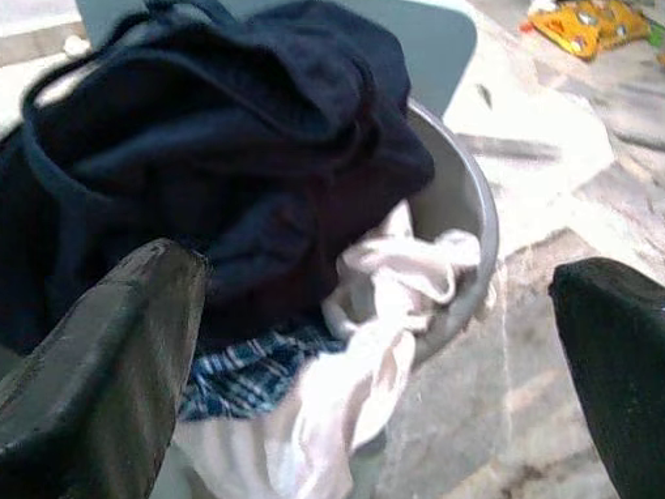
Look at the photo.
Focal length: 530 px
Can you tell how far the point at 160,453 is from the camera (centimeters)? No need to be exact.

It's about 8cm away.

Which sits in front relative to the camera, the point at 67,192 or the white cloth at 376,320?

the point at 67,192

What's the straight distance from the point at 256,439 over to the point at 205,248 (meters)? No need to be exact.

It comes to 0.11m.

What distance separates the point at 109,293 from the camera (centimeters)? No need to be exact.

Roughly 7cm.

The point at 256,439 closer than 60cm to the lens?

Yes

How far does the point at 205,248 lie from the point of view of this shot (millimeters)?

287mm from the camera.

